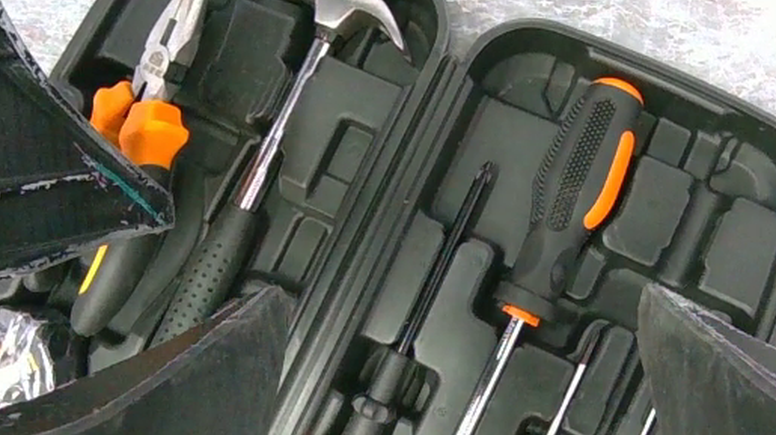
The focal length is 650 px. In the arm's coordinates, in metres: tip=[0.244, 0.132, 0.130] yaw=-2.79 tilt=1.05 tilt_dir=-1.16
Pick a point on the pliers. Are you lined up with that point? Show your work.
Pliers: at (134, 118)
Where the gripper would land, going straight down: (493, 312)
Offset right in the image ≈ -0.131 m
Offset up in the image ≈ 0.073 m
Image right, in the arm's axes = (cos(yaw), sin(yaw)) = (cos(-2.79), sin(-2.79)) = (-0.939, -0.344)
Image up, in the arm's axes = (-sin(yaw), cos(yaw)) = (0.344, -0.939)
Move = offset right × image right + offset up × image up = -0.131 × (-0.939, -0.344) + 0.073 × (0.344, -0.939) = (0.148, -0.023) m
New position = tip + move = (0.244, 0.132) + (0.148, -0.023) = (0.392, 0.109) m
Length of the move = √(0.148² + (-0.023)²) = 0.150 m
Lined up (within 0.02 m)? 0.150 ≥ 0.02, so no
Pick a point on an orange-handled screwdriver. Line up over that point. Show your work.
Orange-handled screwdriver: at (579, 182)
Where the gripper would land, going straight down: (493, 312)
Offset right in the image ≈ 0.033 m
Offset up in the image ≈ 0.046 m
Image right, in the arm's axes = (cos(yaw), sin(yaw)) = (cos(-2.79), sin(-2.79)) = (-0.939, -0.344)
Image up, in the arm's axes = (-sin(yaw), cos(yaw)) = (0.344, -0.939)
Move = offset right × image right + offset up × image up = 0.033 × (-0.939, -0.344) + 0.046 × (0.344, -0.939) = (-0.015, -0.055) m
New position = tip + move = (0.244, 0.132) + (-0.015, -0.055) = (0.229, 0.077) m
Length of the move = √((-0.015)² + (-0.055)²) = 0.057 m
Lined up to begin with (within 0.02 m)? 0.057 ≥ 0.02, so no
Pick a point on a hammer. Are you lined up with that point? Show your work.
Hammer: at (348, 5)
Where the gripper would land, going straight down: (493, 312)
Offset right in the image ≈ -0.056 m
Offset up in the image ≈ 0.125 m
Image right, in the arm's axes = (cos(yaw), sin(yaw)) = (cos(-2.79), sin(-2.79)) = (-0.939, -0.344)
Image up, in the arm's axes = (-sin(yaw), cos(yaw)) = (0.344, -0.939)
Move = offset right × image right + offset up × image up = -0.056 × (-0.939, -0.344) + 0.125 × (0.344, -0.939) = (0.096, -0.098) m
New position = tip + move = (0.244, 0.132) + (0.096, -0.098) = (0.340, 0.034) m
Length of the move = √(0.096² + (-0.098)²) = 0.137 m
Lined up (within 0.02 m)? 0.137 ≥ 0.02, so no
